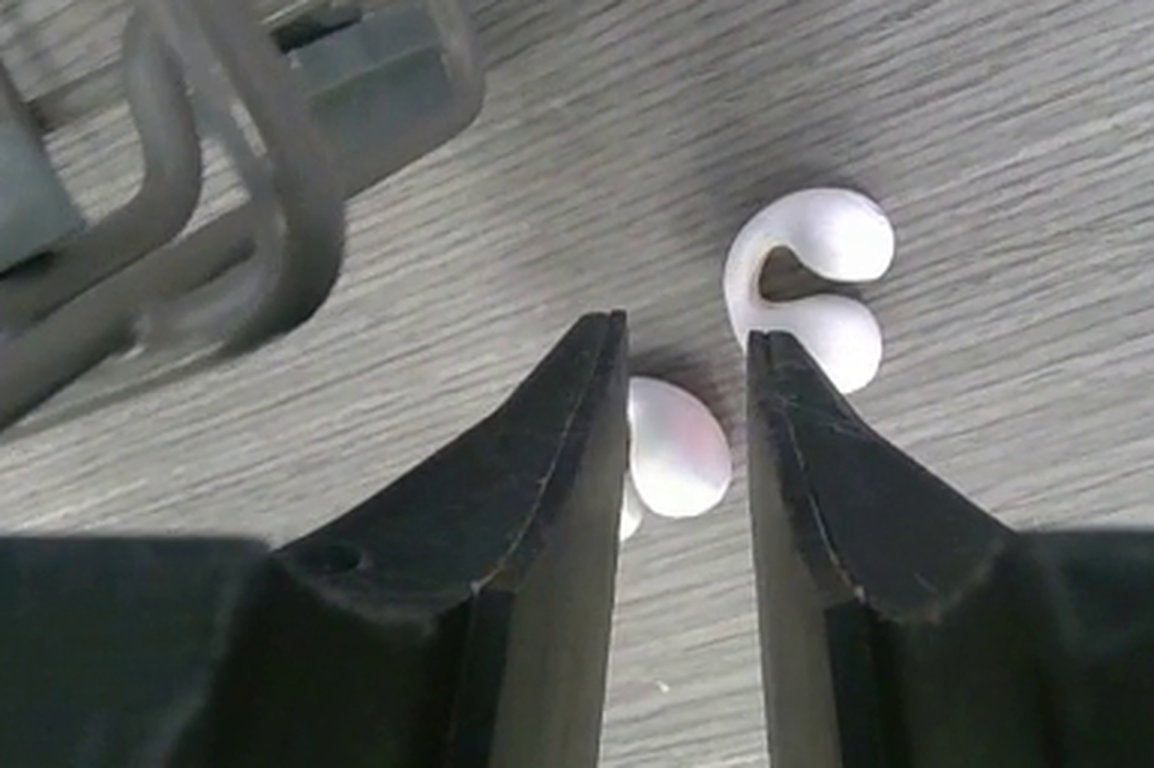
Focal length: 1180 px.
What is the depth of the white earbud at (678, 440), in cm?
16.5
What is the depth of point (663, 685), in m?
0.196
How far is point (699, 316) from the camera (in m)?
0.169
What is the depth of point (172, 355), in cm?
6.3
